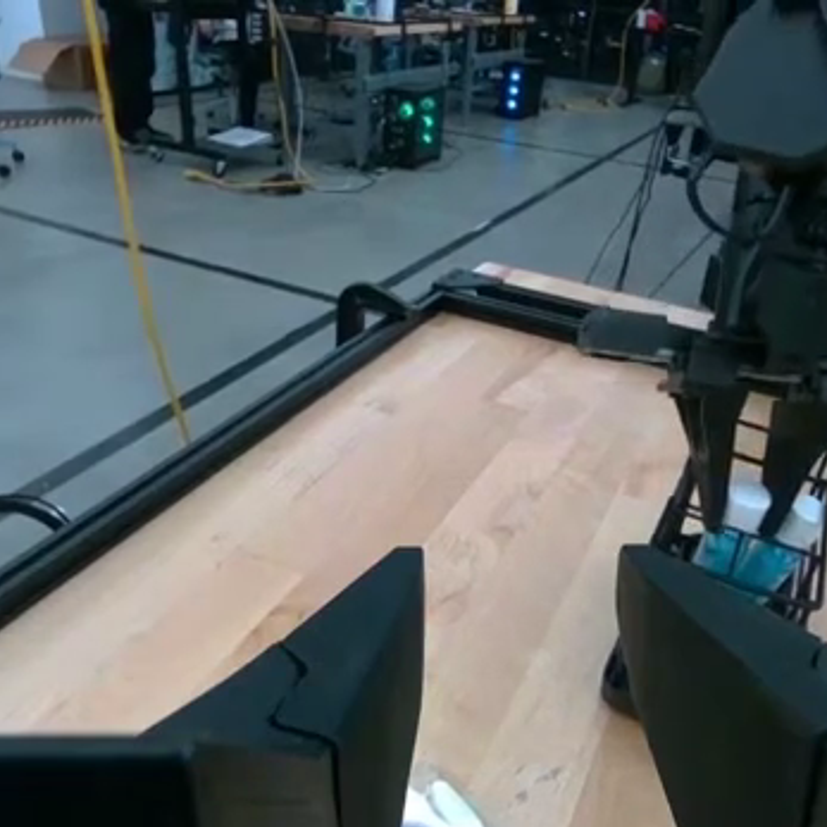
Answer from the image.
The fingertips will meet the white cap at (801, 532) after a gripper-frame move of 6.5 inches to the right, 4.6 inches down and 9.5 inches forward.
